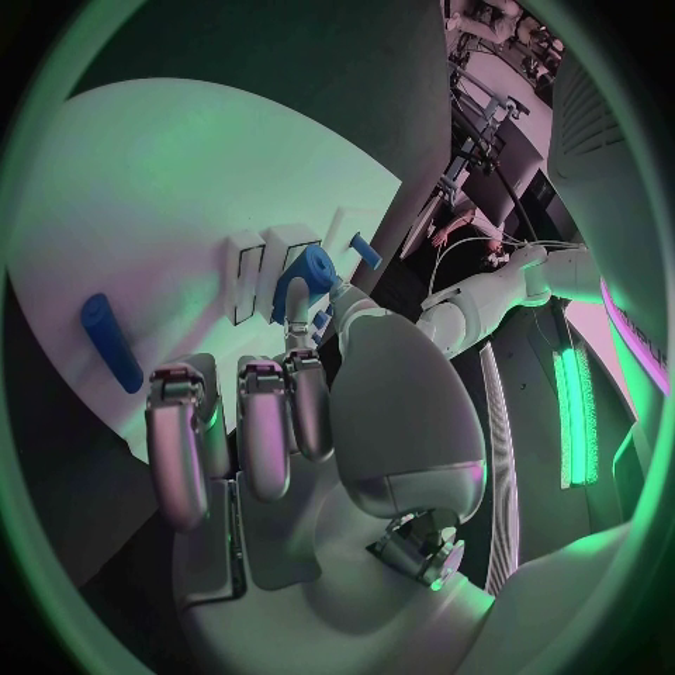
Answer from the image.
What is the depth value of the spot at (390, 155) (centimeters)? 18.4 centimeters
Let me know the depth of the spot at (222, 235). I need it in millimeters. 90 millimeters
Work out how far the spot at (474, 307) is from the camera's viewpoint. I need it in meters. 0.295 meters
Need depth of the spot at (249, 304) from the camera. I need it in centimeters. 13.1 centimeters
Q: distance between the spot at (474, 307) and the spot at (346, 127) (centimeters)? 32.7 centimeters
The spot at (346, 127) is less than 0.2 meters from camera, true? yes
